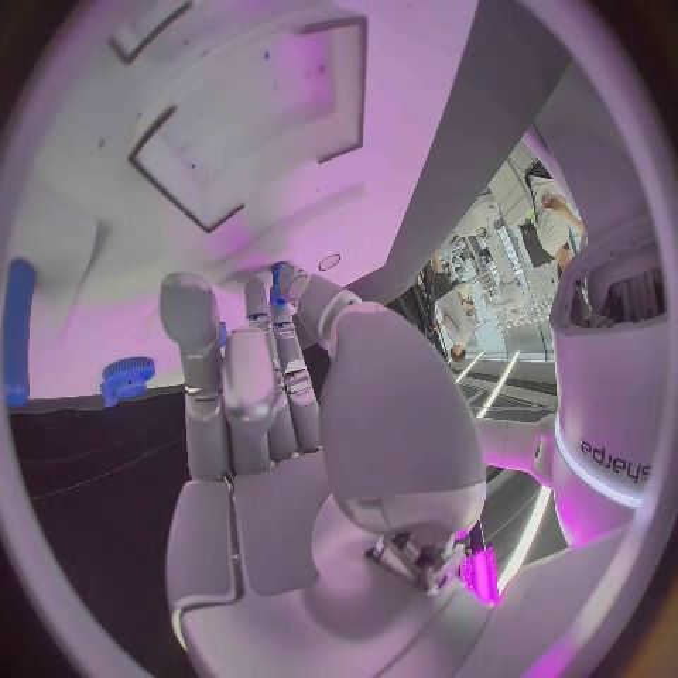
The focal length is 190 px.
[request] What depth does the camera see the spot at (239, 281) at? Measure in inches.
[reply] About 4.9 in from the camera.
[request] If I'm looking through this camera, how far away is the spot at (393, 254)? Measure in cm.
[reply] Looks like 24.2 cm.
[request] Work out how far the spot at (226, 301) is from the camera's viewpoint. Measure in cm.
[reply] The depth is 13.6 cm.
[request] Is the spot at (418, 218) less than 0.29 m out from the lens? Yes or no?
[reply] Yes.
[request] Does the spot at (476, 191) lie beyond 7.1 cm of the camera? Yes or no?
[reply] Yes.
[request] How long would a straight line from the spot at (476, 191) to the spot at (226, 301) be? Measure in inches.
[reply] I'd say 11.6 in.
